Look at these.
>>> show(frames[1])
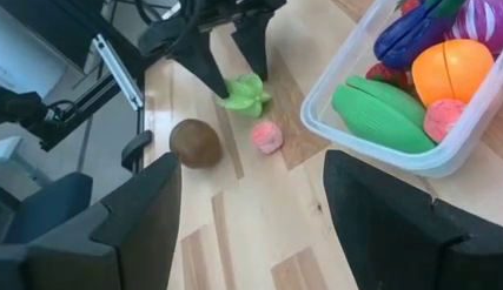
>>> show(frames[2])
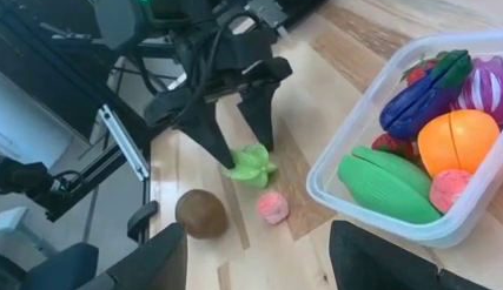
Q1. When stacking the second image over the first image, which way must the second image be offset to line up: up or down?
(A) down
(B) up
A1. B

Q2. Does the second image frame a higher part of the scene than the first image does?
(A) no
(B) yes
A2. B

